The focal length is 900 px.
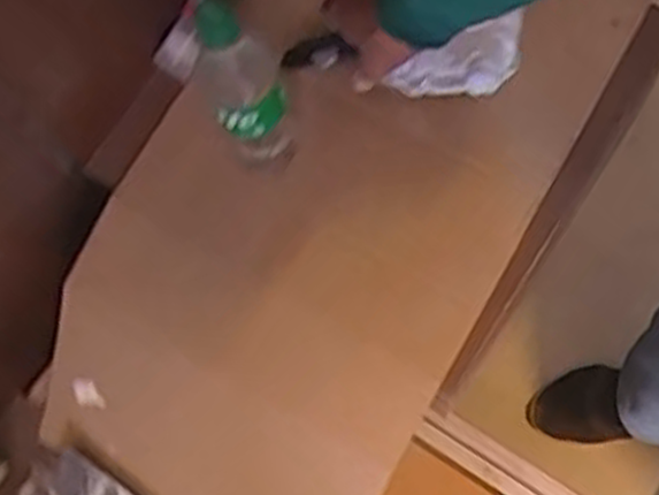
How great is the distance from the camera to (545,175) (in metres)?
0.83

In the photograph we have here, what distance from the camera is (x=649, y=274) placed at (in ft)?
4.57

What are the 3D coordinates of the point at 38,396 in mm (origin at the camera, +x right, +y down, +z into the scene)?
(-289, 149, 916)

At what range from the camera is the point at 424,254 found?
0.84 m

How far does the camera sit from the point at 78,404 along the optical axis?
35.91 inches

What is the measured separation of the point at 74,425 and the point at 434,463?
0.42 meters

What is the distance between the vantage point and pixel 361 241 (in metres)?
0.86

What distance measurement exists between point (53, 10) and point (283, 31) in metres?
0.23

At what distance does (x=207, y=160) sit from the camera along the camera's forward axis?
84.8 cm

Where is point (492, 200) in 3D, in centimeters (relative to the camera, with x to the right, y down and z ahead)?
(15.3, -4.4, 84.1)

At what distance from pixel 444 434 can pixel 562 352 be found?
1.459ft

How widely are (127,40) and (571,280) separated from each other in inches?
28.86

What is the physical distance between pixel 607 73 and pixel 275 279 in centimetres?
37.7

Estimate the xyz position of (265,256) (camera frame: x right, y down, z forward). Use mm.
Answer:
(-61, 9, 876)

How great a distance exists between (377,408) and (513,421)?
561mm

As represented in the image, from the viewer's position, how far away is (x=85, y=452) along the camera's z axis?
93.1 cm

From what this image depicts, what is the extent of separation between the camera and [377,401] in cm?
81.1

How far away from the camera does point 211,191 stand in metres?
0.86
